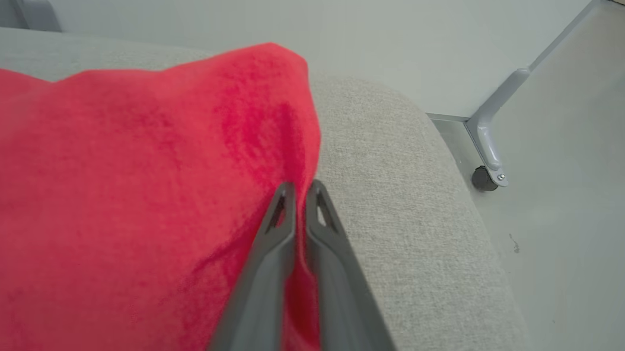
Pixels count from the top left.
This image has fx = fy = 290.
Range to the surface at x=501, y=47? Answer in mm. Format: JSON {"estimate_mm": 620}
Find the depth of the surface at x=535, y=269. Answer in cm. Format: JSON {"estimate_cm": 67.0}
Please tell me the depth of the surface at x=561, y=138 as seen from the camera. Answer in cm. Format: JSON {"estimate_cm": 93.7}
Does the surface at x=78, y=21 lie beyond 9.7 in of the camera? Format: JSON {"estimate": true}
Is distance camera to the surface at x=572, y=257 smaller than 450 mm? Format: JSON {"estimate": false}
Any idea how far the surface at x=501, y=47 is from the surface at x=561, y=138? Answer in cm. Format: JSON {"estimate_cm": 51.5}
